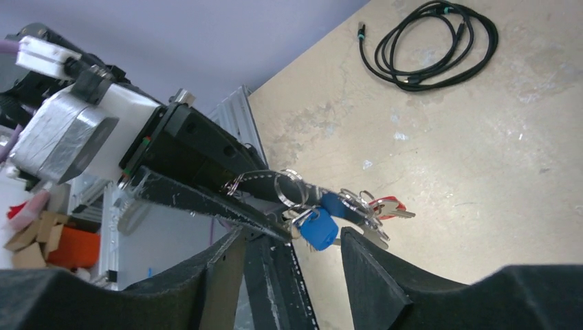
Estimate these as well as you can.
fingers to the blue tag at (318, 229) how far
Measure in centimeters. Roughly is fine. ~4 cm
